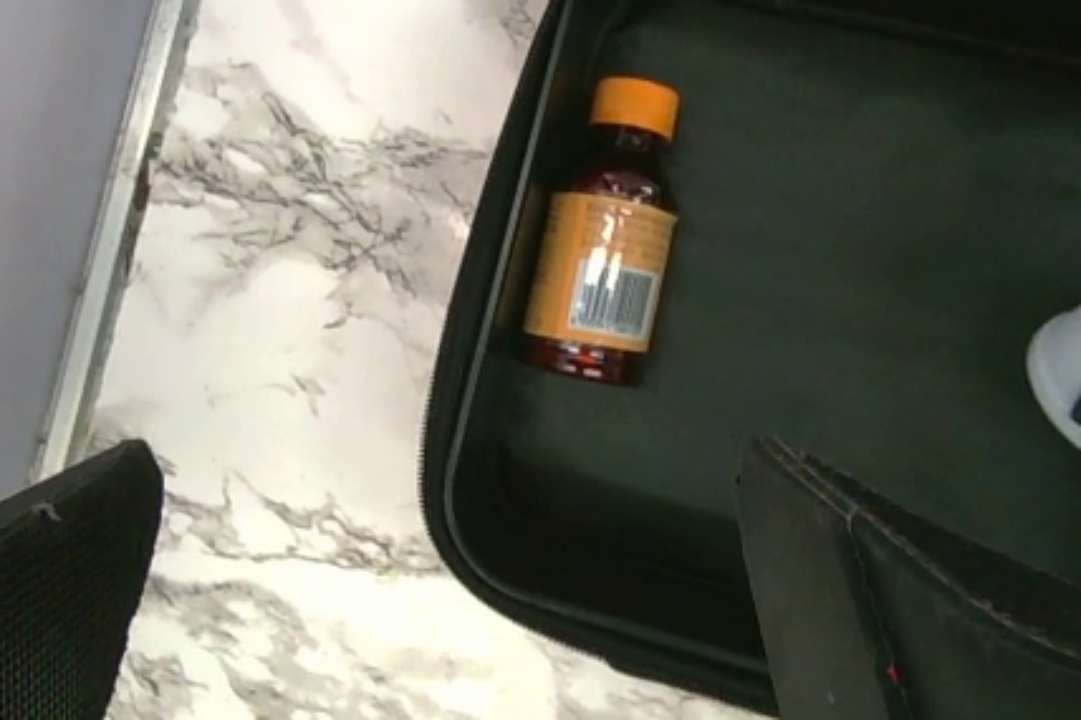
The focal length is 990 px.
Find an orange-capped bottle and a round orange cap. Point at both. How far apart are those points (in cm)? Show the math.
Orange-capped bottle: pixel (615, 216), depth ≈ 32.1 cm
Round orange cap: pixel (625, 102), depth ≈ 32.9 cm
Difference in the image plane ≈ 3.9 cm
Depth difference = 32.9 - 32.1 = 0.8 cm
Straight-line distance = √(difference in the image plane² + depth difference²) = √(3.9² + 0.8²) = 4.0 cm
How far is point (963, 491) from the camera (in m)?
0.346
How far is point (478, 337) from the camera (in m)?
0.296
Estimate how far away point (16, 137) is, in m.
0.372
